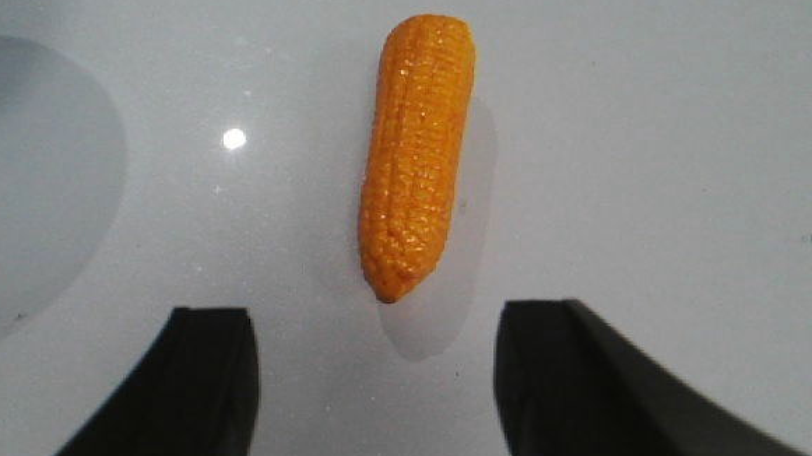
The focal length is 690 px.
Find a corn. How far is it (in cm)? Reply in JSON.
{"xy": [425, 83], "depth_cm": 29.3}
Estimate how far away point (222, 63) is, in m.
0.359
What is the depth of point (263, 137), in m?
0.336
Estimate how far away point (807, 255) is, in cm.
29.6
